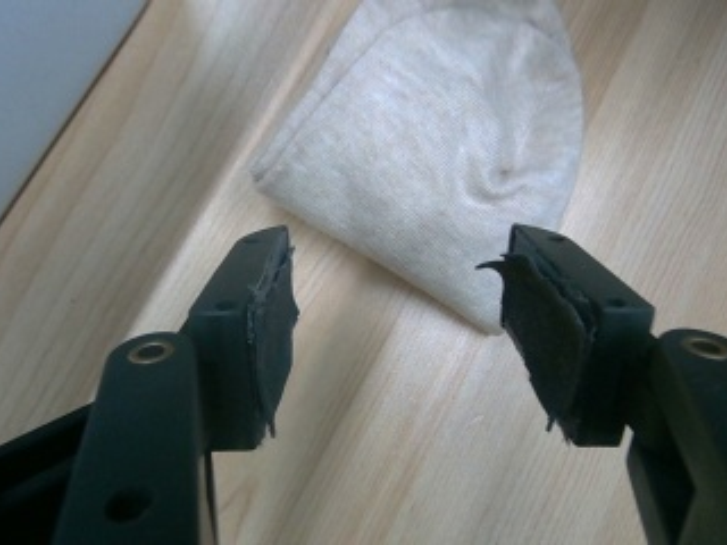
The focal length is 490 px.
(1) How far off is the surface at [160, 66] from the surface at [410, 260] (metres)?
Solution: 0.096 metres
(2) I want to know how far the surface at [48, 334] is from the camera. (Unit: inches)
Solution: 5.3 inches
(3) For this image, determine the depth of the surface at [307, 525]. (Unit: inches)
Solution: 5.5 inches
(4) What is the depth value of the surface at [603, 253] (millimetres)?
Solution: 166 millimetres
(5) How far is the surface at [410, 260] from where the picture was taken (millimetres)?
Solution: 136 millimetres
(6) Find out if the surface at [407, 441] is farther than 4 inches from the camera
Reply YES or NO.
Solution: YES
